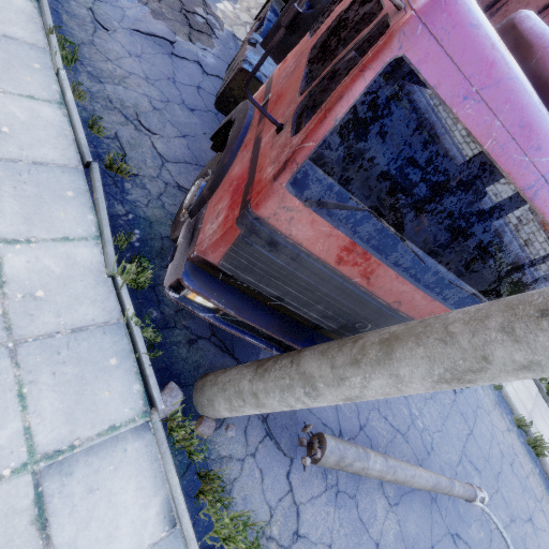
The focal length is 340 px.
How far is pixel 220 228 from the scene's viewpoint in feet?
8.10

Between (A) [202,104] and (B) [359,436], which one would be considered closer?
(B) [359,436]

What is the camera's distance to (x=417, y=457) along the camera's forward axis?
594 centimetres

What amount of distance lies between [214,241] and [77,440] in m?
2.18

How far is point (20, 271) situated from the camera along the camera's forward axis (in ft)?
10.6

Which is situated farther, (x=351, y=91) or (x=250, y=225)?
(x=250, y=225)

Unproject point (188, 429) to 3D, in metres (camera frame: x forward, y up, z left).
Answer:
(3.29, -1.45, 0.82)

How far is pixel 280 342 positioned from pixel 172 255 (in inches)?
53.6

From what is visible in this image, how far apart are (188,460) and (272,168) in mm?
3019

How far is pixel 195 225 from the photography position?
311 centimetres

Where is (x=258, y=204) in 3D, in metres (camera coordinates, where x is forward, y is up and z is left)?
(2.15, 0.45, 0.10)

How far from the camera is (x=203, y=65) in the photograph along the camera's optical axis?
6819 millimetres

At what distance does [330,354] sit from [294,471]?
2452 millimetres

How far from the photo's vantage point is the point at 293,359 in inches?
115

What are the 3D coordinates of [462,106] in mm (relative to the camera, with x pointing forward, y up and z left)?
(1919, 954, -1062)

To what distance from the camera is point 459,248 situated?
4.24 metres

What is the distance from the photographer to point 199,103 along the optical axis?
6.26m

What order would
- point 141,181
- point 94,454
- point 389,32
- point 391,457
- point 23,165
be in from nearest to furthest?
point 389,32
point 94,454
point 23,165
point 141,181
point 391,457

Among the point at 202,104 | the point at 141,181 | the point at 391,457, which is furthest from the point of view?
the point at 202,104

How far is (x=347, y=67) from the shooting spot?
2873 millimetres

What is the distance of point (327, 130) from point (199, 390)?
9.77ft

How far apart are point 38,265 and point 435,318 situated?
3573 millimetres

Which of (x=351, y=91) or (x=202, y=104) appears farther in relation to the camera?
(x=202, y=104)
